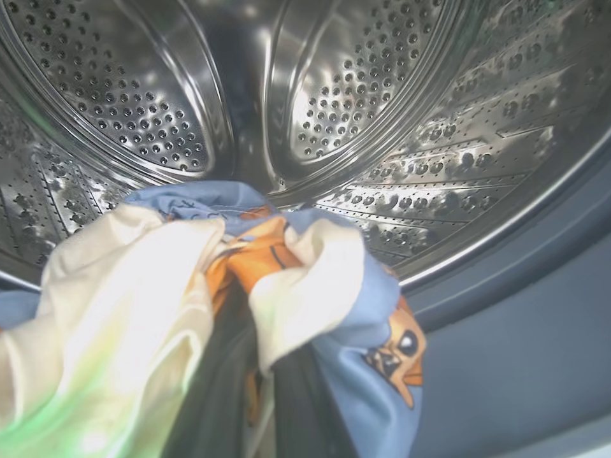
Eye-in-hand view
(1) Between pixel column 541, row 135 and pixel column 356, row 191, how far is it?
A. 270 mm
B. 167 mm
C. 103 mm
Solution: B
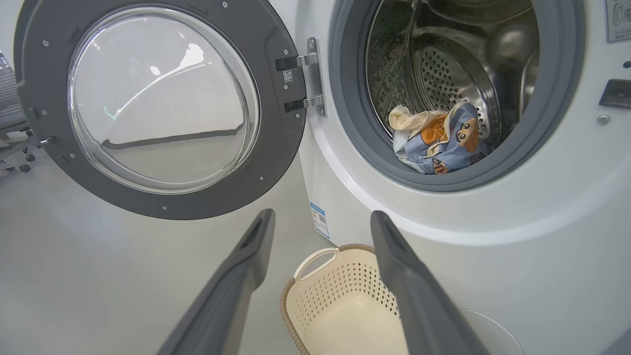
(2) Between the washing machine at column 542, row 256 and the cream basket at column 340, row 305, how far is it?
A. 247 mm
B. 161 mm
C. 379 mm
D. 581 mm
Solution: C
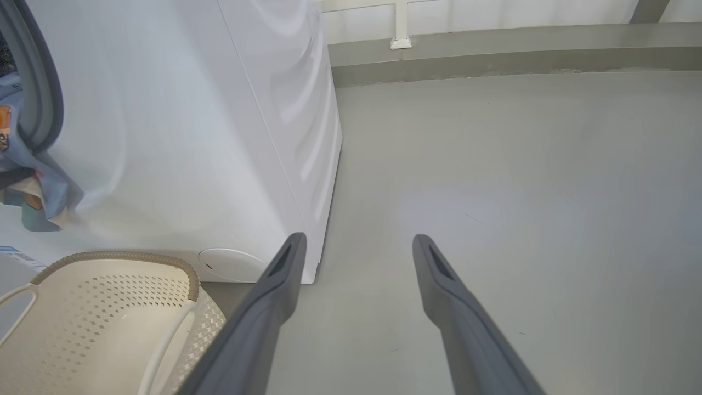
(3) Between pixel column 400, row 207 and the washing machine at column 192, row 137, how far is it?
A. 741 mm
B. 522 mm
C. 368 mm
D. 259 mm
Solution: C
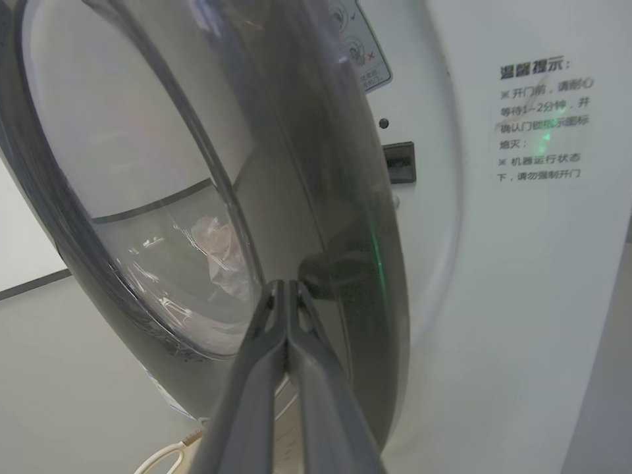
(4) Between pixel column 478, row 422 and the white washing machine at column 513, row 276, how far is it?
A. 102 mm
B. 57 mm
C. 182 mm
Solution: A
